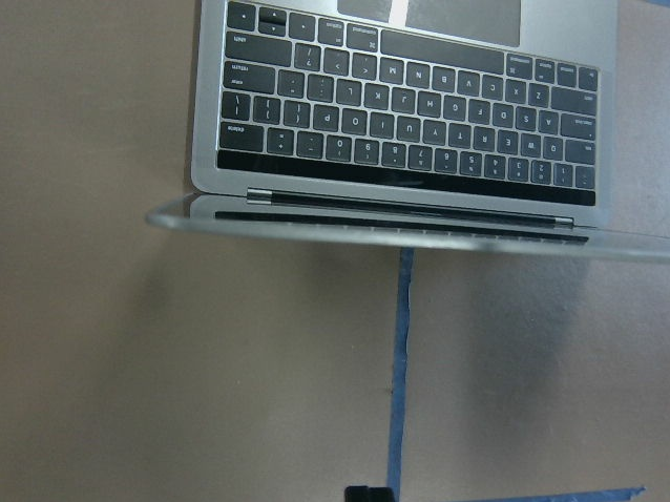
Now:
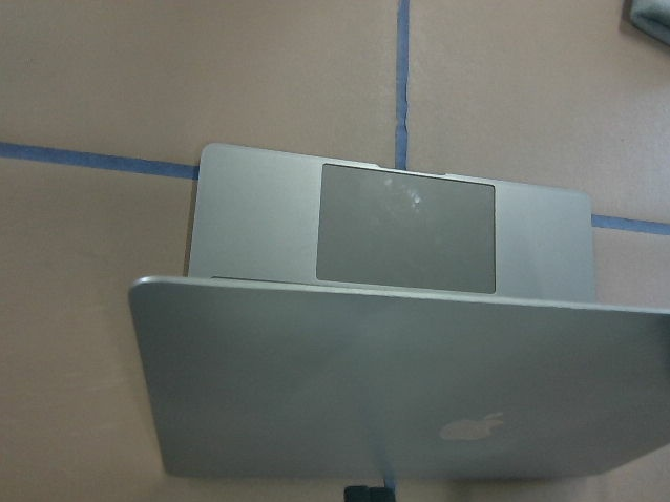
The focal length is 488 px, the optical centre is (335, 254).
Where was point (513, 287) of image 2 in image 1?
[537, 44]
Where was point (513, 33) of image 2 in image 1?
out of view
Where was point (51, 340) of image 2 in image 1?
[58, 53]
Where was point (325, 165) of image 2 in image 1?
out of view
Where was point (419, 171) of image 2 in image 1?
out of view
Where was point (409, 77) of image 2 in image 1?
out of view
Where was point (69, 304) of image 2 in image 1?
[74, 16]
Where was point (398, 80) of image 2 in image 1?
out of view
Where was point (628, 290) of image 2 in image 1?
[647, 65]
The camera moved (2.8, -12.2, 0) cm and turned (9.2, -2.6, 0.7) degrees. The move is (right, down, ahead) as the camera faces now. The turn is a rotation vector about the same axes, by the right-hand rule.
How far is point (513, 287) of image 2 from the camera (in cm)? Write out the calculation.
Match in image 1: (537, 44)
Lens distortion: small
Corrected for the turn = (537, 44) rotated by (-9.2, 2.6, -0.7) degrees = (550, 126)
Disparity in y = 126 - 287 = -161 px
Pixels from centre = 126 - 254 = -128 px
Depth = (focal length × move down - pixels from centre × move ahead) / disparity = (488 × (-12.2) - (-128) × 0) / (-161) = (-5953.6 - 0) / (-161) = -5953.6 / (-161) = 37.0 cm
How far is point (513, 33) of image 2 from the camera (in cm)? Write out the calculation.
Match in image 1: out of view, so can't triangulate
Depth ≈ 41.9 cm
